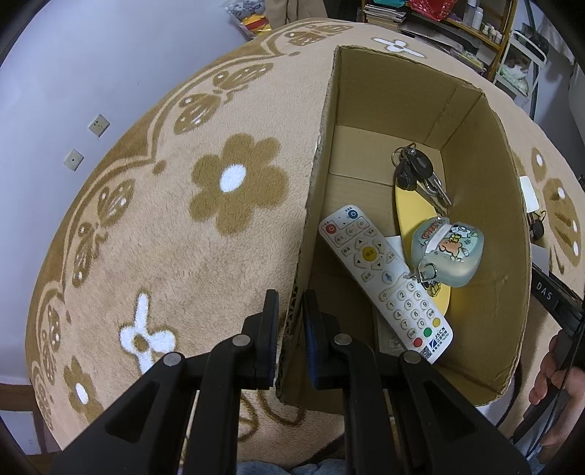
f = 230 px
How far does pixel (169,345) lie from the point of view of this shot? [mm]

Roughly 188 millimeters.

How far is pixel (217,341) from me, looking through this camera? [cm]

Roughly 18.6 centimeters.

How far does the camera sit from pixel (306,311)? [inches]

Roughly 3.8 inches.

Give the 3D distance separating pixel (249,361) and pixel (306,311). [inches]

Roughly 1.4 inches.

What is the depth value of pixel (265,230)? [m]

Roughly 0.207 meters.

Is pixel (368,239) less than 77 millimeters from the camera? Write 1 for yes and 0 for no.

0

